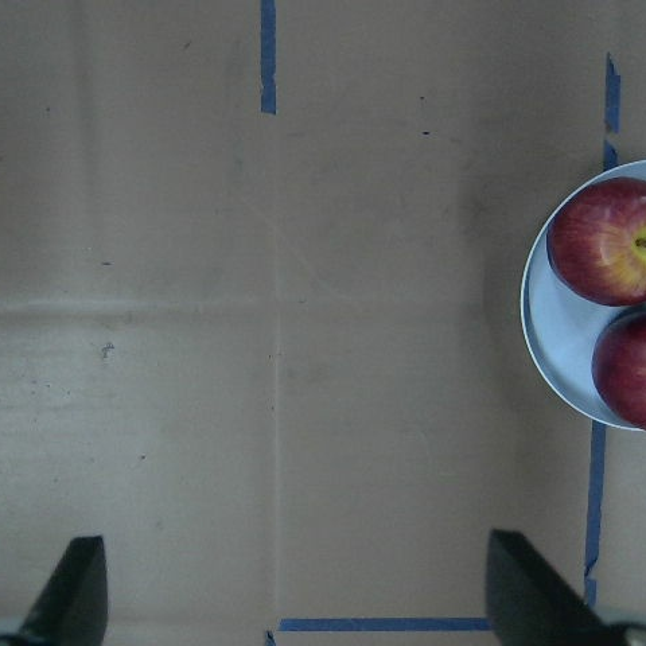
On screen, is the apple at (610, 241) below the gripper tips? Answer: No.
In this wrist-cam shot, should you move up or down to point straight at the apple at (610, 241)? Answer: Up.
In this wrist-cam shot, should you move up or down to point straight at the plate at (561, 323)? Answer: Up.
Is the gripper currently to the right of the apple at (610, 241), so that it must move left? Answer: No.
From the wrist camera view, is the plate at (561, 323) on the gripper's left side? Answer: No.
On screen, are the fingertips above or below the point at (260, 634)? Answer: Above.
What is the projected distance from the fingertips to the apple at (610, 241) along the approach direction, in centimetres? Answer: 21.1 centimeters.
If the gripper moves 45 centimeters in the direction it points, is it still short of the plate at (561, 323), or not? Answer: No.
